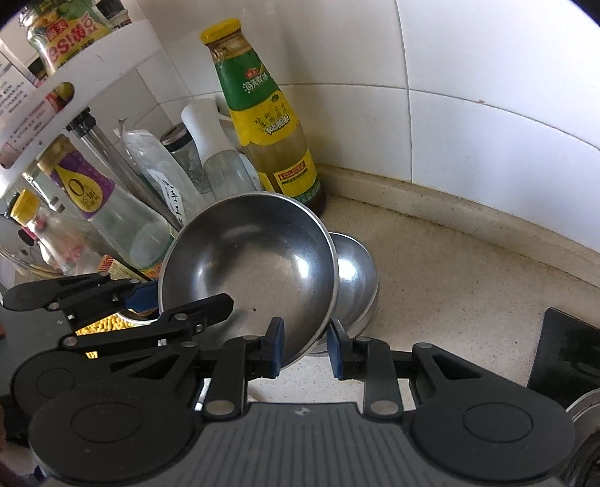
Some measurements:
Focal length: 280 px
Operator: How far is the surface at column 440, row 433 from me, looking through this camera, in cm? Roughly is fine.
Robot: roughly 4 cm
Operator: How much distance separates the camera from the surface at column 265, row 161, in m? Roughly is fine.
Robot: roughly 0.27 m
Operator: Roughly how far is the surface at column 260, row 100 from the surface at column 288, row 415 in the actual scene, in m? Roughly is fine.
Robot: roughly 0.24 m
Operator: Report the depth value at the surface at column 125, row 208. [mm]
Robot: roughly 208 mm
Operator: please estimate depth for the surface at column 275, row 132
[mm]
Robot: roughly 240 mm
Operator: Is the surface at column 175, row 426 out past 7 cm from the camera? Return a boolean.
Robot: false
